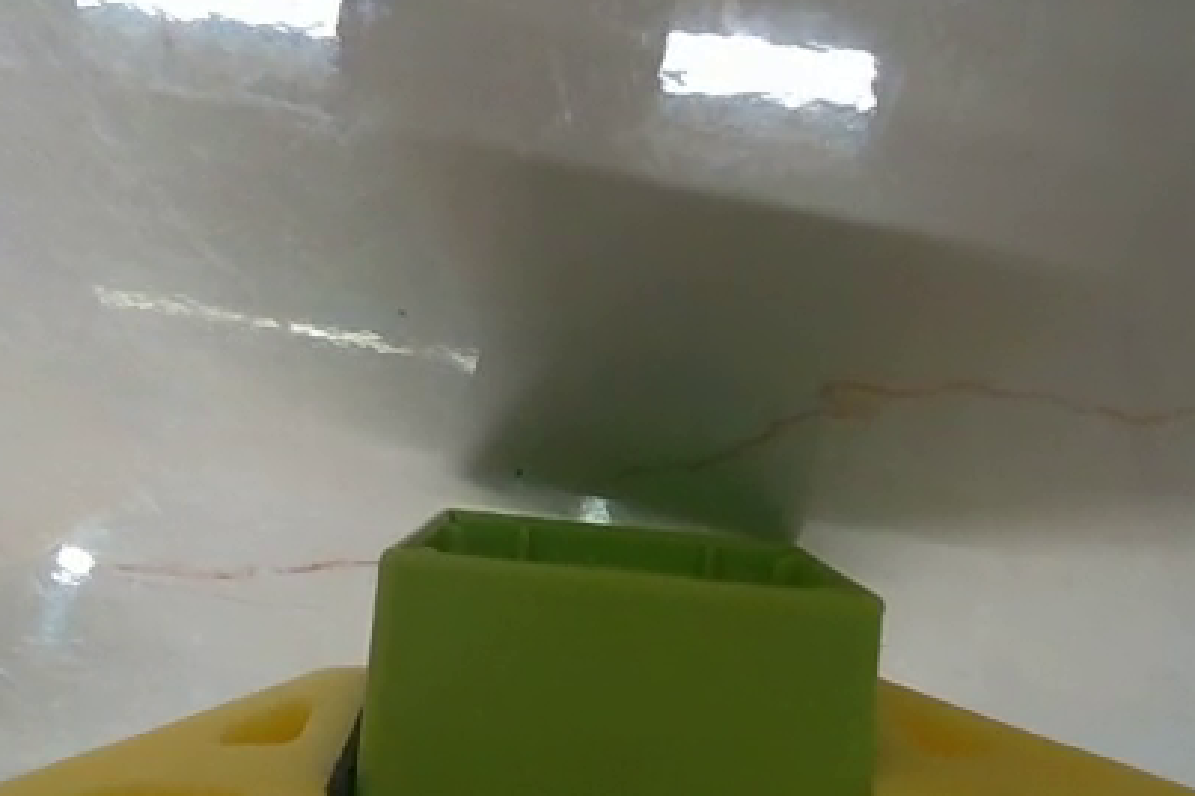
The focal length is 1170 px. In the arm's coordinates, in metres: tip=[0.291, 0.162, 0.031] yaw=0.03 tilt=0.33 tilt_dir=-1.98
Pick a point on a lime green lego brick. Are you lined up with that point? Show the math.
Lime green lego brick: at (622, 708)
Going straight down, the gripper lands at: (602, 723)
Error right in the image ~ 0.002 m
Error up in the image ~ 0.022 m
Image right, in the arm's axes = (cos(yaw), sin(yaw)) = (cos(0.03), sin(0.03)) = (1.000, 0.030)
Image up, in the arm's axes = (-sin(yaw), cos(yaw)) = (-0.030, 1.000)
Move = error right * image right + error up * image up = 0.002 * (1.000, 0.030) + 0.022 * (-0.030, 1.000) = (0.001, 0.022) m
Goal = tip + move = (0.291, 0.162) + (0.001, 0.022) = (0.292, 0.184) m
Distance to move = sqrt(0.001**2 + 0.022**2) = 0.022 m
Lined up (within 0.02 m)? 0.022 >= 0.02, so no
